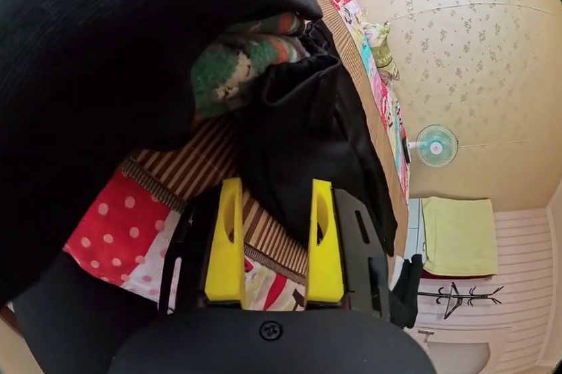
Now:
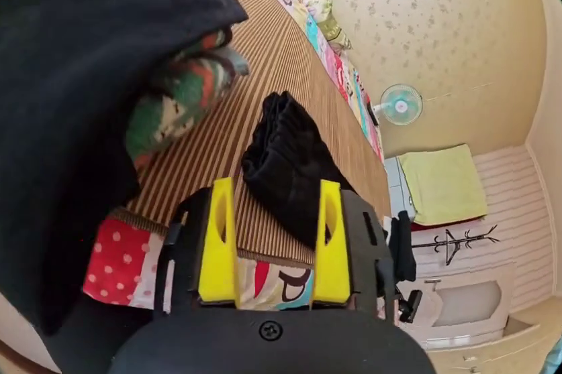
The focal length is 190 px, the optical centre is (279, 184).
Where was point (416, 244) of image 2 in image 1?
[420, 292]
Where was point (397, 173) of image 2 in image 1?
[417, 216]
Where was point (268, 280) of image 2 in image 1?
[282, 295]
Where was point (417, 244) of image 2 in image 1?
[421, 292]
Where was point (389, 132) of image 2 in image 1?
[418, 172]
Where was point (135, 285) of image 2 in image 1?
[136, 266]
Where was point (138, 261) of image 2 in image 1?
[147, 240]
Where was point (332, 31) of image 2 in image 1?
[383, 58]
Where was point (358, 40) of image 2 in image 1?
[407, 73]
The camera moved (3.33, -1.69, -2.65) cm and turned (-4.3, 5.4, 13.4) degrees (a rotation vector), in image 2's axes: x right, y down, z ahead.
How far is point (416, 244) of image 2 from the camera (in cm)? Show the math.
Match in image 1: (420, 292)
Lens distortion: too large to triangulate
Depth ≈ 211.3 cm
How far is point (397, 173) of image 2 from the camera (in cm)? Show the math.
Match in image 1: (417, 216)
Lens distortion: too large to triangulate
Depth ≈ 238.6 cm
